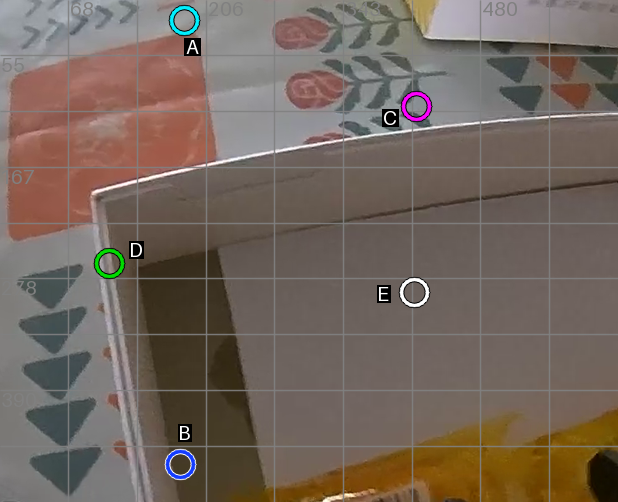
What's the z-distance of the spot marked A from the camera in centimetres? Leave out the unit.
31.8
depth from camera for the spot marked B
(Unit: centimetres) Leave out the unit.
22.6
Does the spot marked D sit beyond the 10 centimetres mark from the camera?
yes
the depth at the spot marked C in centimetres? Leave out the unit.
30.4
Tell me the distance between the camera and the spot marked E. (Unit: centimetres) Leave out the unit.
25.6
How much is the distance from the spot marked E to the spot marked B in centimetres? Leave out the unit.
11.7
